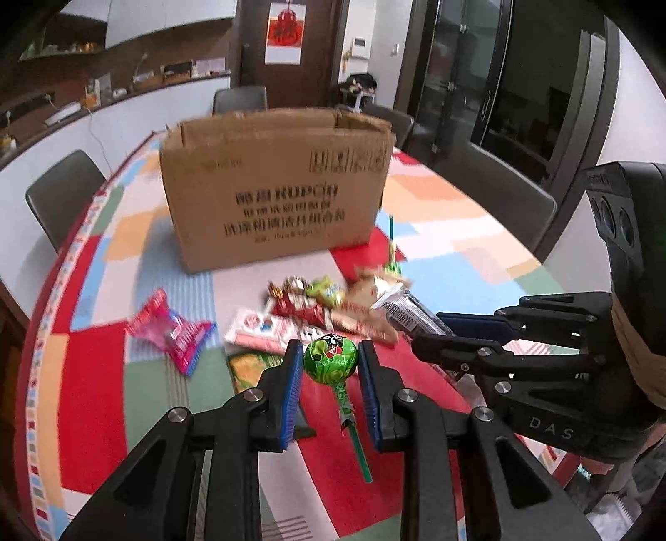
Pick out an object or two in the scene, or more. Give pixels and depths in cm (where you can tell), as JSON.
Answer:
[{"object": "green lollipop", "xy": [331, 358], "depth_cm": 11.2}, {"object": "table", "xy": [104, 375]}, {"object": "pink packet", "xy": [173, 333], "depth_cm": 18.9}, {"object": "cardboard box", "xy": [275, 187], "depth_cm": 22.6}]

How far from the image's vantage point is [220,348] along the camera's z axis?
0.211 metres

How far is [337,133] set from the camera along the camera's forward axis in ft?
0.673

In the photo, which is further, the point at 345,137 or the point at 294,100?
the point at 294,100

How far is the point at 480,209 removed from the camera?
0.485m

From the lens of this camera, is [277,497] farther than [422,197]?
No

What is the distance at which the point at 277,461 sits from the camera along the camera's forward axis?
0.152m

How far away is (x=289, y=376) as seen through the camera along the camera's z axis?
8.9cm

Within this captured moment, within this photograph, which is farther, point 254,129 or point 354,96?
point 354,96

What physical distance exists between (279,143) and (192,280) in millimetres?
176

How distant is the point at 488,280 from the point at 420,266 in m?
0.113

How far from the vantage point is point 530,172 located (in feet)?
7.042

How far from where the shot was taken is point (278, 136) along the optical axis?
0.188 meters

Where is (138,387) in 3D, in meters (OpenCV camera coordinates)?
(-0.172, 0.093, 0.168)

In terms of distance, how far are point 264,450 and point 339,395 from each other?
2.12 inches

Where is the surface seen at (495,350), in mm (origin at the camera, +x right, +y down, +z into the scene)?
(85, 35, 109)

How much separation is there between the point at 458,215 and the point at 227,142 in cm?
43.5

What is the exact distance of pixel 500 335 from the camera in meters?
0.128
